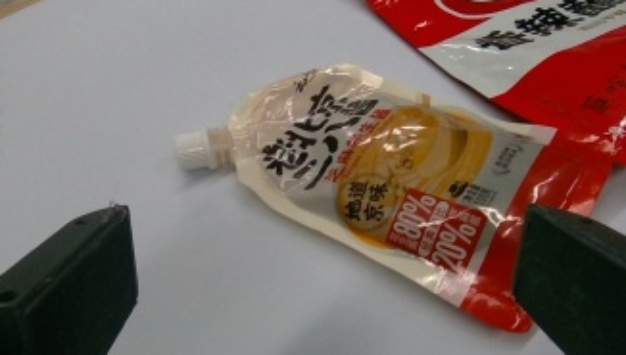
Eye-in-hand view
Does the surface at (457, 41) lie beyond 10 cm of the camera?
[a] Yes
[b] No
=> a
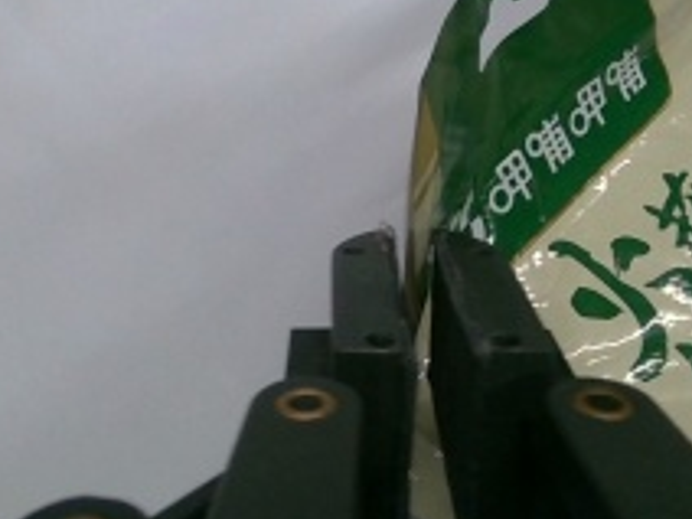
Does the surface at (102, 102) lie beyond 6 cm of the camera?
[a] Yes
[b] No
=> a
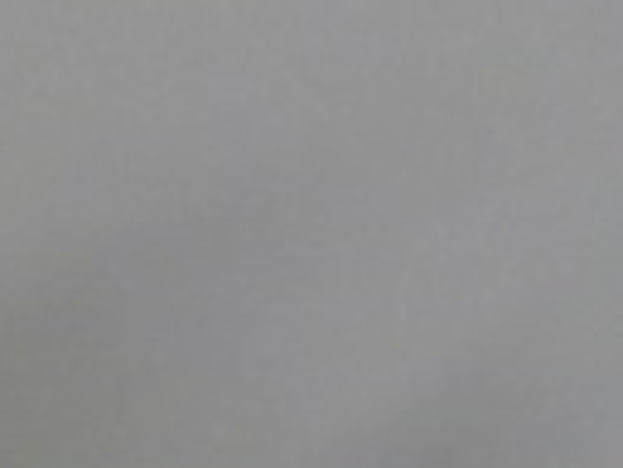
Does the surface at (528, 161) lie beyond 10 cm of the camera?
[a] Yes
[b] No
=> a
